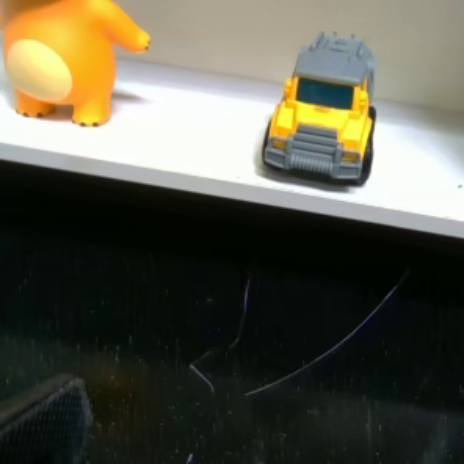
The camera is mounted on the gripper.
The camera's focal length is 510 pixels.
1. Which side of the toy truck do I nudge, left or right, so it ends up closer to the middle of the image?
right
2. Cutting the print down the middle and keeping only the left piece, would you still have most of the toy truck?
no
